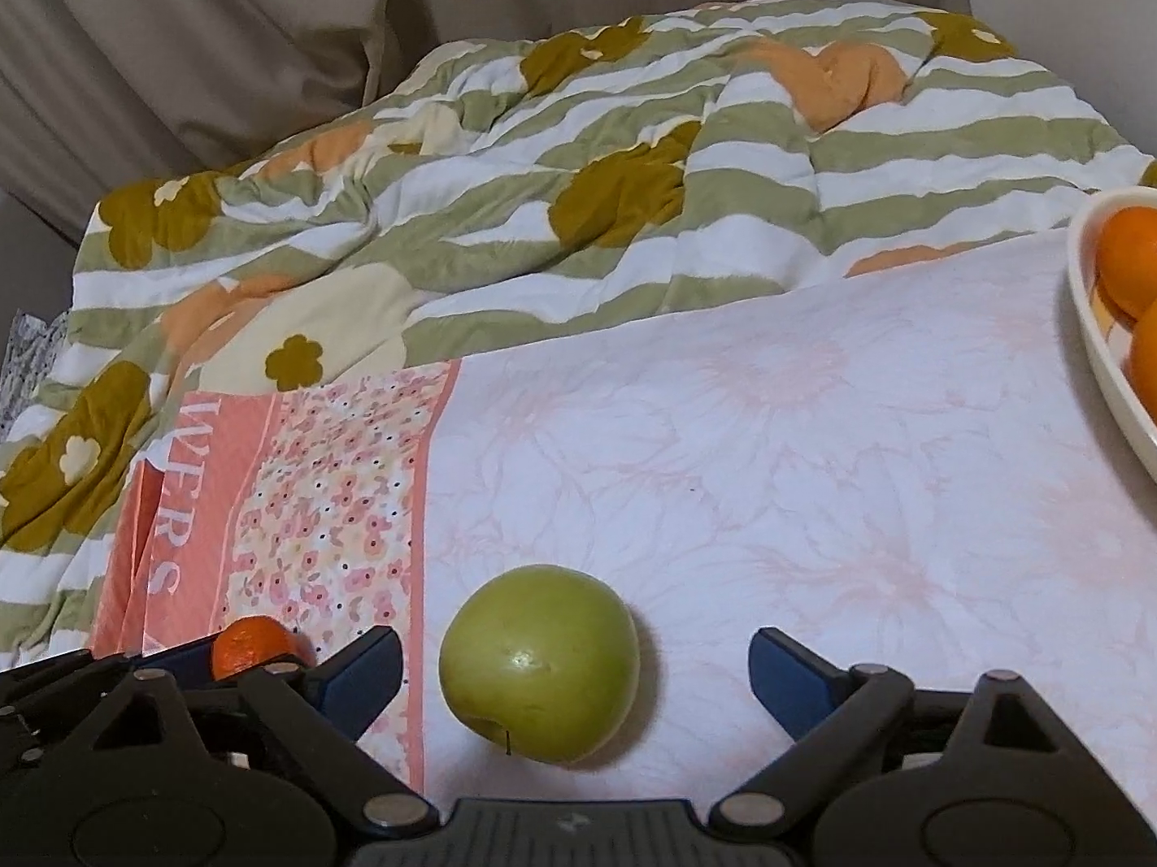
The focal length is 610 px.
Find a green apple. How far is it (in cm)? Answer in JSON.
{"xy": [539, 682], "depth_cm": 14.4}
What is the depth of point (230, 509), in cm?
27.6
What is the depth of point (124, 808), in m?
0.046
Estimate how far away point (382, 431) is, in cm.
27.2
